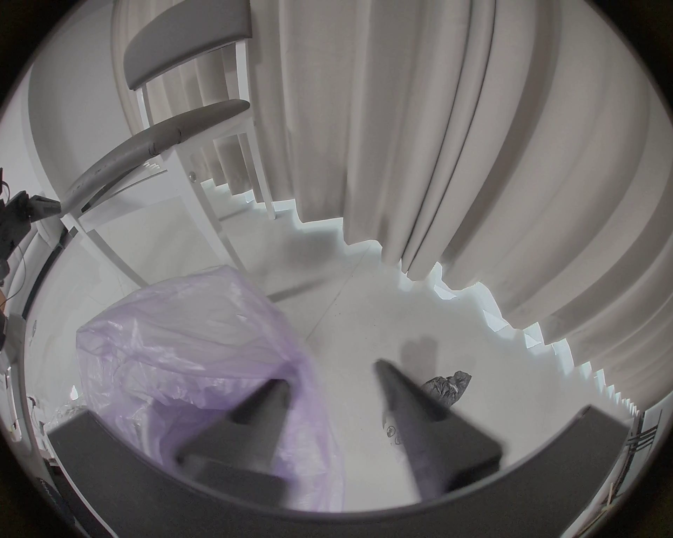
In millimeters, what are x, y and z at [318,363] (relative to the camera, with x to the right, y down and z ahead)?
(-43, 221, 402)

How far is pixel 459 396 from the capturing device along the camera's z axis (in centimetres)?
27.2

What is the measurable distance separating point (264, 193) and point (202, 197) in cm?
42.3

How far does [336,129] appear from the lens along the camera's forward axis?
0.411 m

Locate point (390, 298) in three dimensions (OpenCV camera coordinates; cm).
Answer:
(15.8, 8.2, 51.0)

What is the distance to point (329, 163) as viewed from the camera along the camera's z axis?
493mm

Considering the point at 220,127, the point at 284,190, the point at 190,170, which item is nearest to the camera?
the point at 190,170

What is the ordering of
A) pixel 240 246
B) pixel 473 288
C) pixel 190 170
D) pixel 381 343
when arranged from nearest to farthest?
pixel 190 170
pixel 381 343
pixel 473 288
pixel 240 246

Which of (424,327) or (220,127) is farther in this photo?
(424,327)

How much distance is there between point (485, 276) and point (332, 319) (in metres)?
0.482

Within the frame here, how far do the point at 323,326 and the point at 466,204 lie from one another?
0.432 m

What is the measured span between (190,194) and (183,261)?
20.76 inches

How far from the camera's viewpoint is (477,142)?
0.211 m

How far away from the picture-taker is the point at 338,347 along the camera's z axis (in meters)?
0.426

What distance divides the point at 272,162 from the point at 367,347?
2.247 feet

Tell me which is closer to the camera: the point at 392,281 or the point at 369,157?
the point at 369,157

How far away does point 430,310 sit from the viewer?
0.485m

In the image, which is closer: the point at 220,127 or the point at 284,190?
the point at 220,127

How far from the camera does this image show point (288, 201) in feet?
2.449

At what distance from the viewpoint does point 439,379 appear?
0.936 feet

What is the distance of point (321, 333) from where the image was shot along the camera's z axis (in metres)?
0.445

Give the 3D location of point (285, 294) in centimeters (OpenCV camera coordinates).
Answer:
(-14.4, 7.1, 50.7)

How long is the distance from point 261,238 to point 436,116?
626mm
